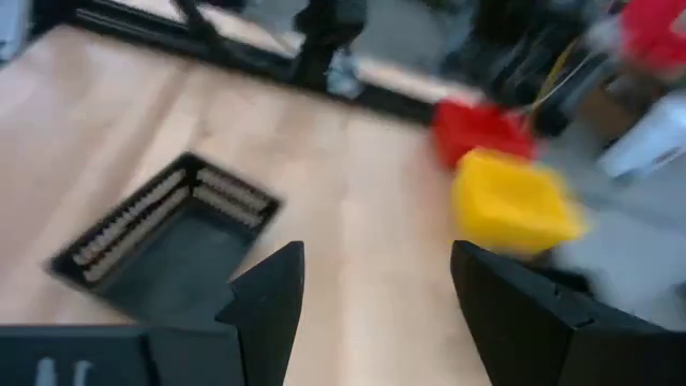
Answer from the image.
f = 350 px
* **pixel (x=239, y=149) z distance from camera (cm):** 44
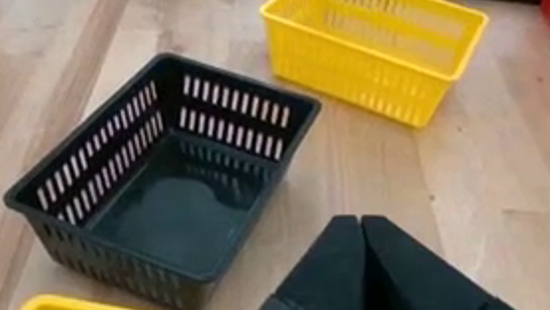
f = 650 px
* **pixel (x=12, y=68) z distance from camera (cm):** 47
